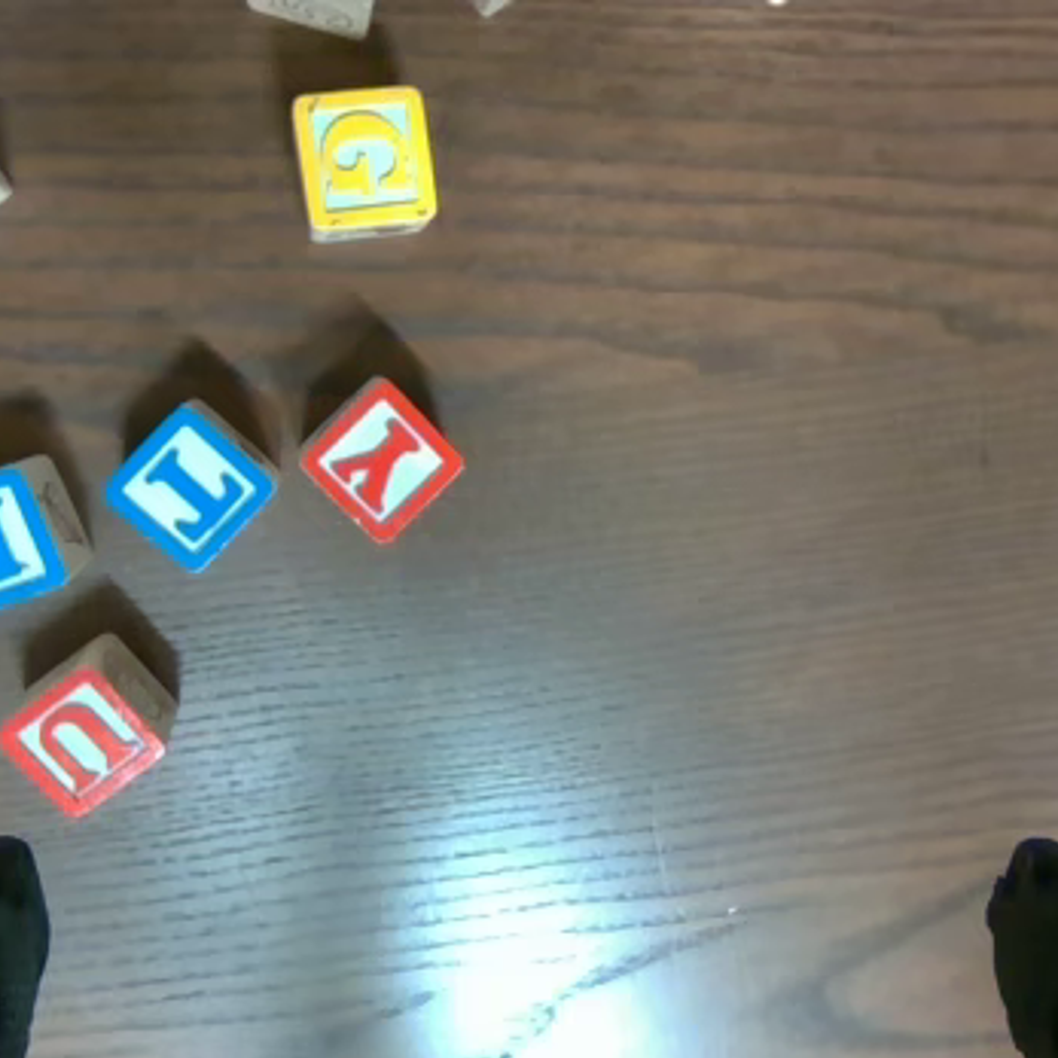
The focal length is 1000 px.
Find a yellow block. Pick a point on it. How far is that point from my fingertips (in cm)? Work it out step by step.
Where the fingertips would meet: pixel (501, 900), depth ≈ 9.5 cm
Yellow block: pixel (358, 126), depth ≈ 22.9 cm
Forward = object depth − fingertip depth = 22.9 − 9.5 = 13.4 cm
Right of the fingertips ≈ -3.4 cm
Down from the fingertips ≈ -13.1 cm
Straight-line distance = √(forward² + right² + down²) = √(13.4² + (-3.4)² + (-13.1)²) = 19.0 cm
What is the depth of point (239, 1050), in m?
0.30
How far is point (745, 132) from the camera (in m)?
0.28
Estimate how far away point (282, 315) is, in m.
0.26
